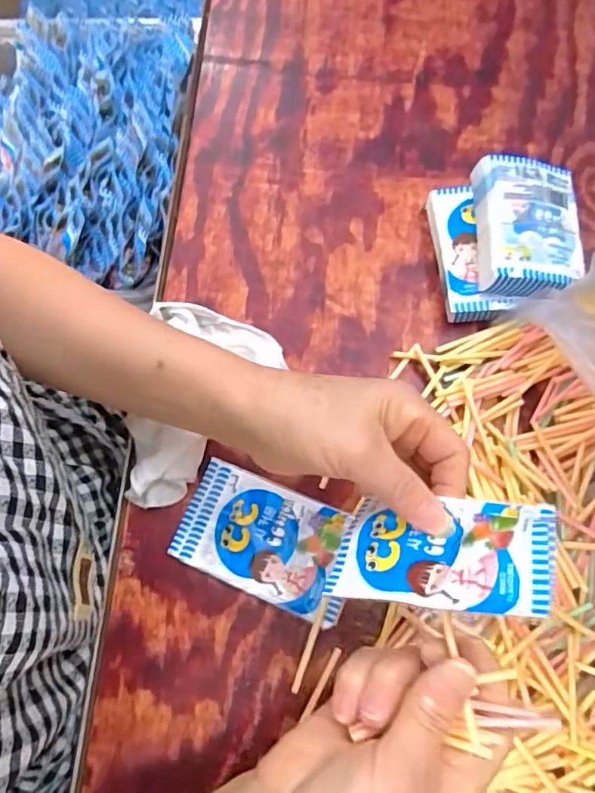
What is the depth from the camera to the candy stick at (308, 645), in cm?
34.7
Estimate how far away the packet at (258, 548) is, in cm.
36.7
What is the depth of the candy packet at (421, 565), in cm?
26.9
